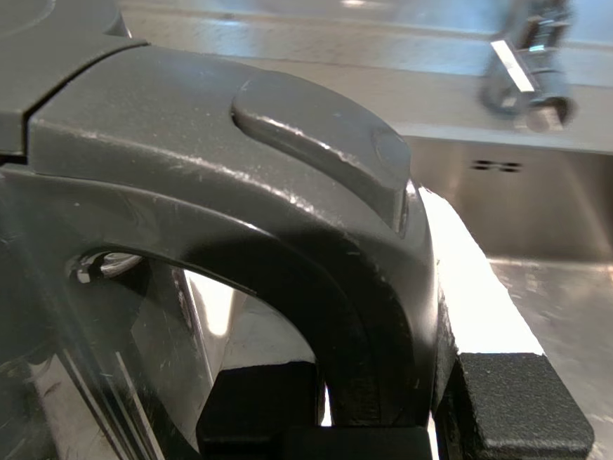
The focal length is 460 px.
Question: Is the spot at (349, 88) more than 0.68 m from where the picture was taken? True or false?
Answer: False

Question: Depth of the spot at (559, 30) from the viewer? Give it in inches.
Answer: 14.7 in

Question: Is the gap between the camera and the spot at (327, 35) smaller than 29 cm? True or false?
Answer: False

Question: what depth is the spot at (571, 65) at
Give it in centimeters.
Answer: 44.3 cm

